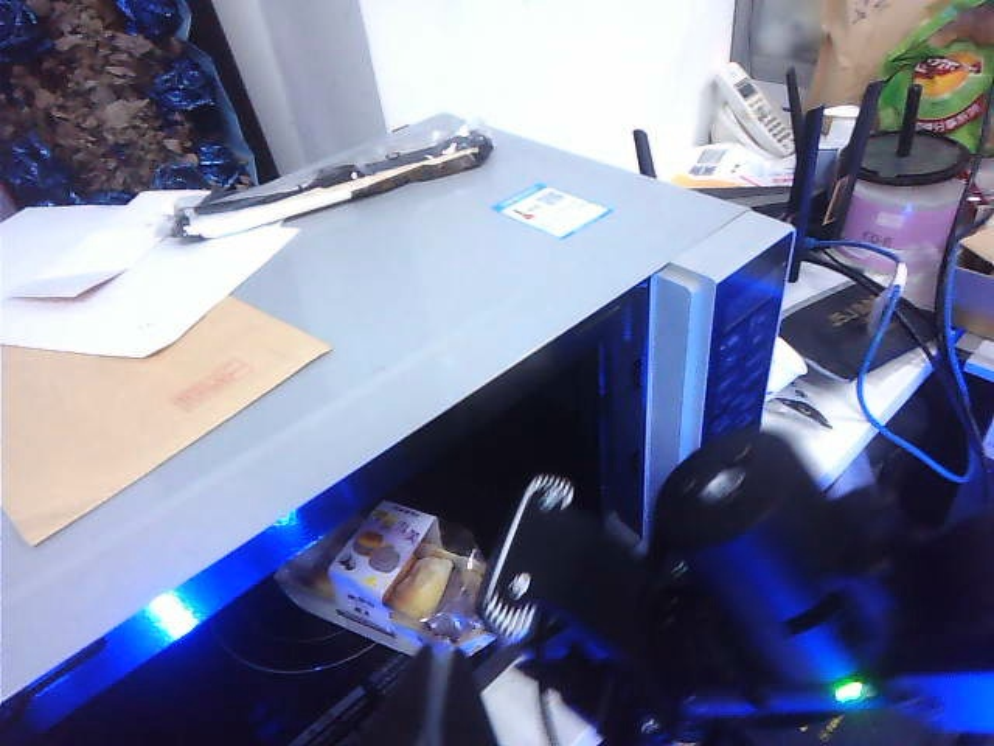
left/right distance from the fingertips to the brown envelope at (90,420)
That's 17.9 centimetres to the left.
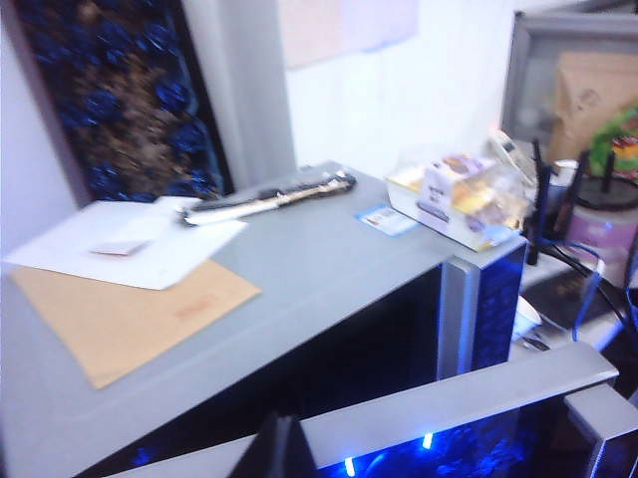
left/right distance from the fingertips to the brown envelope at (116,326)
That's 16.6 centimetres to the left.
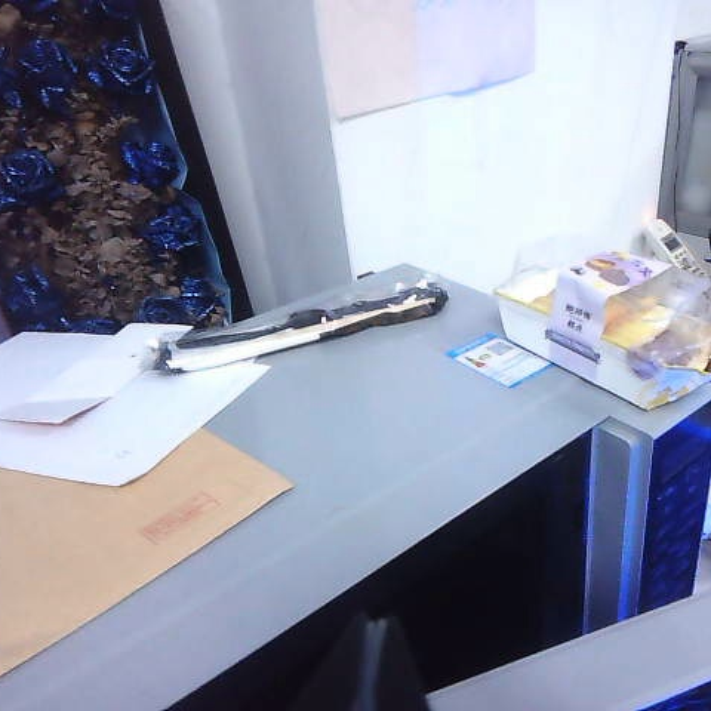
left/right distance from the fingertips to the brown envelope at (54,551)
That's 17.3 centimetres to the left.
